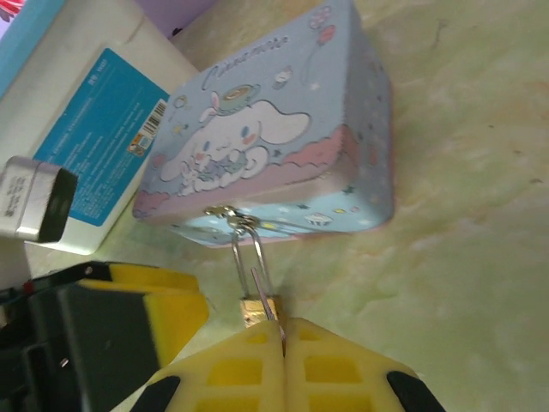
The estimated depth of the point at (191,262) from the camera is 30.4 centimeters.
The additional distance from the camera to the point at (196,52), beyond the point at (349,135), is 33.7 centimeters.
The point at (200,87) and the point at (349,135) sit about 15.3 centimeters from each other.
The depth of the point at (303,136) is 17.0 centimeters.
The estimated depth of the point at (200,87) from the camera is 26.3 centimeters.
